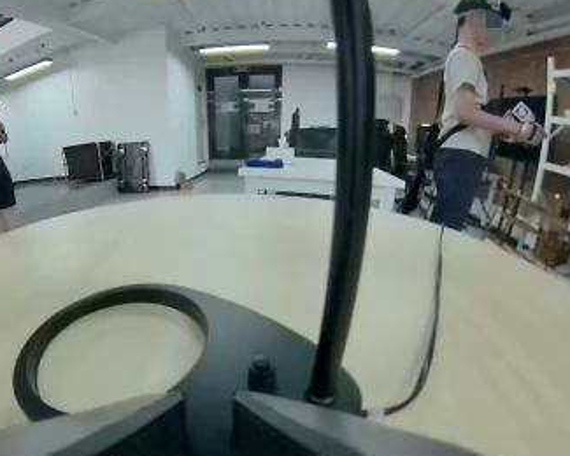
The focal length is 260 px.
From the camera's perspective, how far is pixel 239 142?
5.467 meters

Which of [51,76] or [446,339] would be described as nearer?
[446,339]

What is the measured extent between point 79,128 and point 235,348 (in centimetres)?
522.2

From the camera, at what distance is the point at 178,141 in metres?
4.207

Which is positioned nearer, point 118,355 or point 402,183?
point 118,355

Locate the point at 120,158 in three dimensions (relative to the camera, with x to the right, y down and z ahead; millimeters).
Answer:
(-2689, -1255, 3823)

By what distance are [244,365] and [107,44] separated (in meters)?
5.014

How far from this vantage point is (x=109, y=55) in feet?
10.884

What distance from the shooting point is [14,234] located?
0.962 ft

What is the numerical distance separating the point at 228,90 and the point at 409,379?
5.865 meters

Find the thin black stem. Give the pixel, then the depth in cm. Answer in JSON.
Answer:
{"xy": [346, 158], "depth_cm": 8.2}

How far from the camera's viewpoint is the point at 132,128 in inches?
148.48

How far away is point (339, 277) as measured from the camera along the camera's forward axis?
88 mm

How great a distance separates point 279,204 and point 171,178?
4134mm

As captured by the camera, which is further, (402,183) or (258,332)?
(402,183)

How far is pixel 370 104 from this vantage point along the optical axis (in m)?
0.083

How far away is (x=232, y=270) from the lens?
0.256m

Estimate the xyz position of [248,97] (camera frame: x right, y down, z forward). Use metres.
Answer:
(-0.650, -2.683, 5.186)
